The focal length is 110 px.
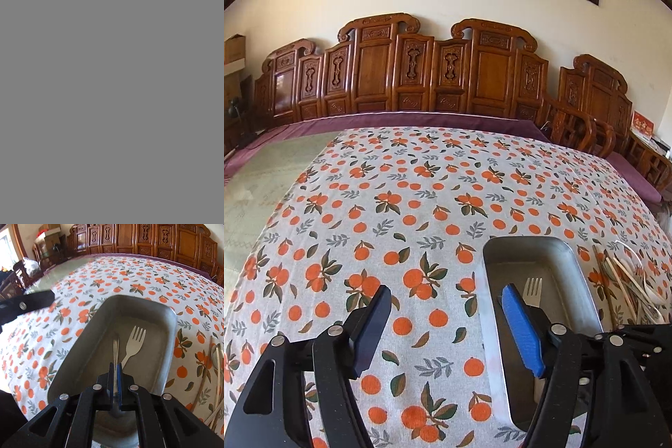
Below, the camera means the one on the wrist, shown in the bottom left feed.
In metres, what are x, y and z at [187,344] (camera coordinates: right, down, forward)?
(0.145, 0.014, 0.166)

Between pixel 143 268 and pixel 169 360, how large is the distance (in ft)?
1.38

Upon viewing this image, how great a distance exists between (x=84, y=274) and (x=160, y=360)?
1.482 ft

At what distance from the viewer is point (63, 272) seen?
0.50 m

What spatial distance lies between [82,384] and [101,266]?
1.653 ft

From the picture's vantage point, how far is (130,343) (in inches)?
6.88

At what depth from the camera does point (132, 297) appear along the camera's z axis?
17.6cm

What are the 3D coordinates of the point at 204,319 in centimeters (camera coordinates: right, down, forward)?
(23.6, -4.5, 19.1)

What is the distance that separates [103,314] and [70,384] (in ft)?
0.41

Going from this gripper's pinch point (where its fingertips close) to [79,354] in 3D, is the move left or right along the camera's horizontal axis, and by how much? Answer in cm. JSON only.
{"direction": "left", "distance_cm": 5.2}

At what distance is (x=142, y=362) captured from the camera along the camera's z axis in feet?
0.53

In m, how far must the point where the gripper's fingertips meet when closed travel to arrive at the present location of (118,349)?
0.06

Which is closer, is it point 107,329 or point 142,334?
point 142,334

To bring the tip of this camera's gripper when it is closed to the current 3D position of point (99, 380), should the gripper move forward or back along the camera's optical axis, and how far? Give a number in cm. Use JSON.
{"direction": "back", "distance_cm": 3.7}

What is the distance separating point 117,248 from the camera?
3.228 ft

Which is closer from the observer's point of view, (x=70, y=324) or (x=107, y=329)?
(x=107, y=329)

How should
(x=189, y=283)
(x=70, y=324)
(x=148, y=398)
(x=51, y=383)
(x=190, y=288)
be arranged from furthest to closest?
1. (x=189, y=283)
2. (x=190, y=288)
3. (x=70, y=324)
4. (x=51, y=383)
5. (x=148, y=398)

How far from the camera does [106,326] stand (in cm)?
20.3

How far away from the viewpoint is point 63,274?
18.61 inches

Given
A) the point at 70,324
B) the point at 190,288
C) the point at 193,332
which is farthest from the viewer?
the point at 190,288

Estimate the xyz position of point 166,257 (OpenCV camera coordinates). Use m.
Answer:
(0.561, -0.852, 0.788)

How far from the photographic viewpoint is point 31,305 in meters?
0.07

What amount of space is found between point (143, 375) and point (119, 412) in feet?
0.22

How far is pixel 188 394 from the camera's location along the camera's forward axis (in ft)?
0.38

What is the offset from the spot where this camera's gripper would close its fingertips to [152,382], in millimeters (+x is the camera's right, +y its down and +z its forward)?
(56, 29, 14)

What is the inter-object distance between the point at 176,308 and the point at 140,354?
0.516 feet

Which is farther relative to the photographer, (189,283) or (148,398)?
(189,283)
